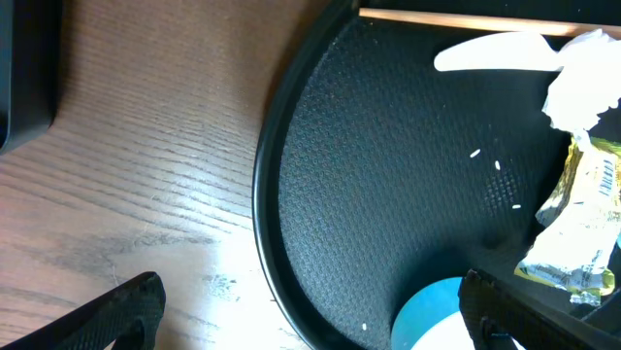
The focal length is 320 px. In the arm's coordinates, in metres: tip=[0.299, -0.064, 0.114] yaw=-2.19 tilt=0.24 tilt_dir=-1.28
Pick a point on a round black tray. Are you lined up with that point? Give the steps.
Round black tray: at (384, 214)
Going straight down, the gripper lands at: (285, 178)
Error right in the image ≈ 0.071 m
Error up in the image ≈ -0.029 m
Image right, in the arm's axes = (cos(yaw), sin(yaw)) = (cos(-2.19), sin(-2.19)) = (-0.580, -0.814)
Image up, in the arm's axes = (-sin(yaw), cos(yaw)) = (0.814, -0.580)
Move = error right × image right + error up × image up = 0.071 × (-0.580, -0.814) + (-0.029) × (0.814, -0.580) = (-0.065, -0.041) m
New position = tip + move = (0.299, -0.064) + (-0.065, -0.041) = (0.234, -0.105) m
Distance to move = √((-0.065)² + (-0.041)²) = 0.077 m
Lined up (within 0.02 m)? 0.077 ≥ 0.02, so no
